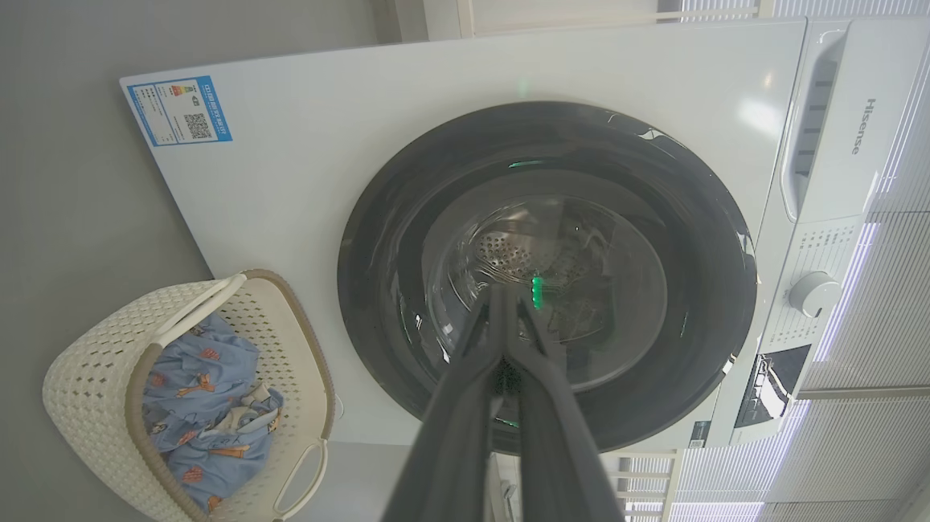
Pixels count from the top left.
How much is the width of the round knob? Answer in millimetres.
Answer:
49 mm, roughly.
